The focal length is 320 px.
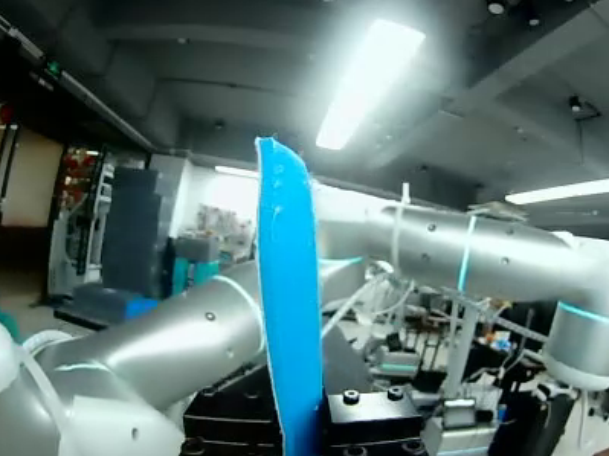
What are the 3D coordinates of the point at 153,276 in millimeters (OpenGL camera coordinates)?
(-891, -279, -1741)

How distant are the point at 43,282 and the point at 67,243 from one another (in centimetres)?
61.7

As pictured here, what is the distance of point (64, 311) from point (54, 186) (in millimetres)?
2915

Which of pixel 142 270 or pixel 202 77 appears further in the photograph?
pixel 202 77

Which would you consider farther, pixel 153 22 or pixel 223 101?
pixel 223 101

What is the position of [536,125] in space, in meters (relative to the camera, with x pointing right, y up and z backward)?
(2.065, 0.951, -2.236)

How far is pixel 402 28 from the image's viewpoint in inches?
57.65

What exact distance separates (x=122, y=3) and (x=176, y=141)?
8.709 ft

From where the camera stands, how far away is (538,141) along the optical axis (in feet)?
8.34

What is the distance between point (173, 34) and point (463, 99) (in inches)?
90.87

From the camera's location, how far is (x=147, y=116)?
3.54 m

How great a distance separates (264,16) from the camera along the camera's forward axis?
198.1 cm

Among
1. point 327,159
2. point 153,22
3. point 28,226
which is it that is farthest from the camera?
point 327,159

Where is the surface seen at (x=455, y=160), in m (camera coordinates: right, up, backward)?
(1.920, 0.877, -3.743)

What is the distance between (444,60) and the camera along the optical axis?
82.78 inches

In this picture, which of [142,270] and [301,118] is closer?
[142,270]

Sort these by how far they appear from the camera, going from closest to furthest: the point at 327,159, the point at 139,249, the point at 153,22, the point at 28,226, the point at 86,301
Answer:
the point at 86,301, the point at 139,249, the point at 153,22, the point at 28,226, the point at 327,159

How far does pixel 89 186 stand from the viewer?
335.5 centimetres

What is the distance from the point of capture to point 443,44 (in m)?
1.96

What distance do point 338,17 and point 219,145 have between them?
307.1 centimetres

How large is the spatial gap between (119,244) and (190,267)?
456mm

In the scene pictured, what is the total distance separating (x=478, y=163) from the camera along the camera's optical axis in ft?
11.78

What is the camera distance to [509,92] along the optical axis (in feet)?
7.08
